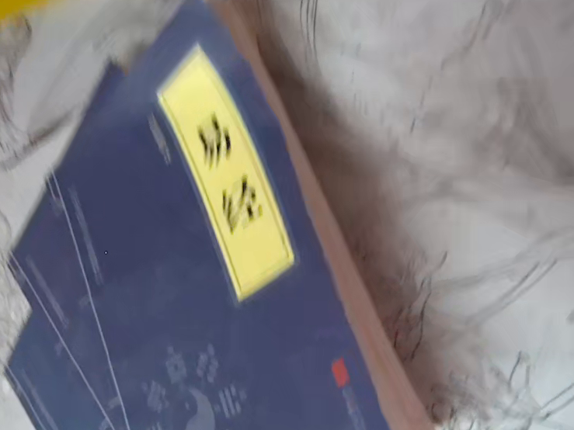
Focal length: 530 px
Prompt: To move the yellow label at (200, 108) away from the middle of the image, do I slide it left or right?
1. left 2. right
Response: 1

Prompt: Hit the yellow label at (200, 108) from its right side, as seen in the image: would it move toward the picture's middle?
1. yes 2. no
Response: 2

